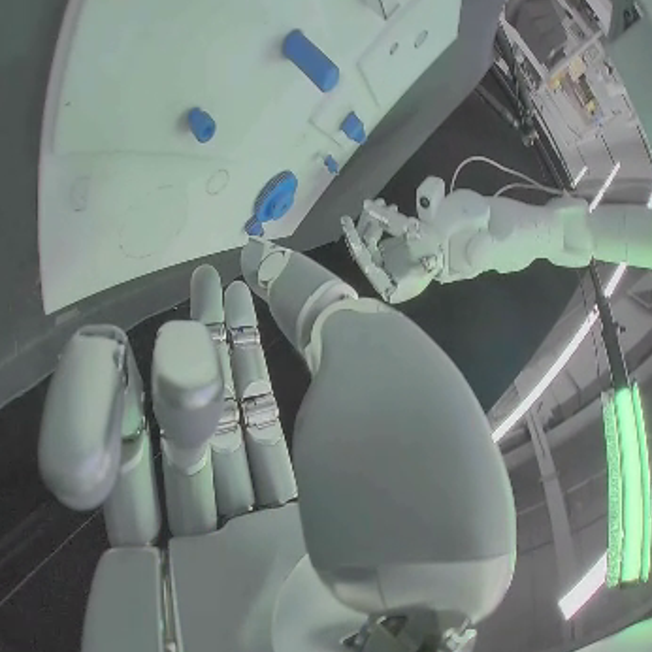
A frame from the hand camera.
Given the spot at pixel <138, 114> and the spot at pixel <315, 198>, the farther one from the lens is the spot at pixel <315, 198>.
The z-distance from the camera to the spot at pixel <355, 193> is 59.9 cm.
The camera sees the spot at pixel <515, 447> at a depth of 230.9 cm.
The spot at pixel <138, 114> lies at a distance from the spot at pixel <515, 447> of about 334.7 cm.
